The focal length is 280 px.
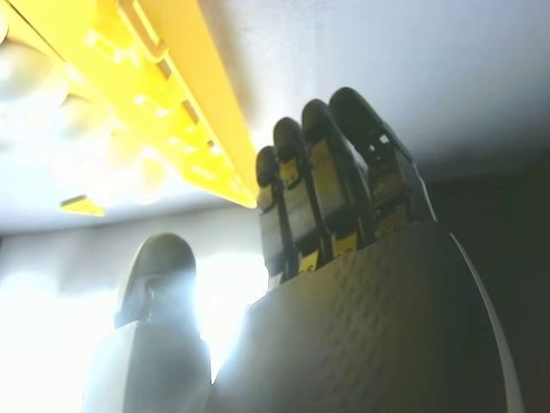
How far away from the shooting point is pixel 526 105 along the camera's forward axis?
11.97 inches

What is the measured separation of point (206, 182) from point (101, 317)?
312 mm

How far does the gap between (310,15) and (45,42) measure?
16.1cm

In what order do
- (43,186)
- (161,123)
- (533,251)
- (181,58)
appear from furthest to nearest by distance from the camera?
(533,251) → (43,186) → (161,123) → (181,58)

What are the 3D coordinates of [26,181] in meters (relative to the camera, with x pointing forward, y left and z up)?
(0.334, 0.323, 0.046)

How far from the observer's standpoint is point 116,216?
460mm

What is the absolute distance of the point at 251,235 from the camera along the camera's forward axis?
44.8 cm

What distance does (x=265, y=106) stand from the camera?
0.27m

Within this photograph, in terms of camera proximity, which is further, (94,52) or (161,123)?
(161,123)

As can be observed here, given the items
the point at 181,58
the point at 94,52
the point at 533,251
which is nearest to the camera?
the point at 181,58

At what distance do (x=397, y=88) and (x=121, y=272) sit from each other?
1.555 feet

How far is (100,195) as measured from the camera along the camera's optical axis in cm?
28.5

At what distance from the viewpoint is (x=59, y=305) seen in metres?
0.45

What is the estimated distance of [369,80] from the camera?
0.25 m

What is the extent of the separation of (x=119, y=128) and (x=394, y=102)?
252 millimetres

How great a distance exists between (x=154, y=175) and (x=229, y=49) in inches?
5.85

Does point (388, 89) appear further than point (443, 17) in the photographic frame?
Yes

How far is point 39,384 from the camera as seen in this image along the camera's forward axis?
430mm

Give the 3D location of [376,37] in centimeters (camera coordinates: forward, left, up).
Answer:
(20.9, -6.1, 13.5)

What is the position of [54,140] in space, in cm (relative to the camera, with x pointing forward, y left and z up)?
(20.1, 17.2, 5.7)

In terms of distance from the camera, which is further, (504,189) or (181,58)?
(504,189)

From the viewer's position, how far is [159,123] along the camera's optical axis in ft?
0.82

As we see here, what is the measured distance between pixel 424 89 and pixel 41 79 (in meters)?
0.29
